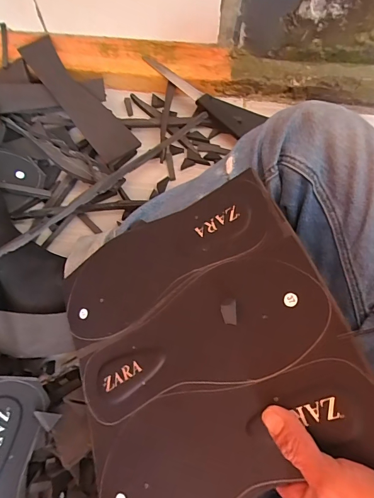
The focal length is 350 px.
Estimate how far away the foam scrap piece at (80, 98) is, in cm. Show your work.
Edge pixels: (27, 44), (125, 157)
Real size ~ 24.5 cm
Size in pixels = sqrt((125 - 27)**2 + (157 - 44)**2) = 150 px
Distance = focal length * real size / size in pixels = 350 * 24.5 / 150 = 57.2 cm
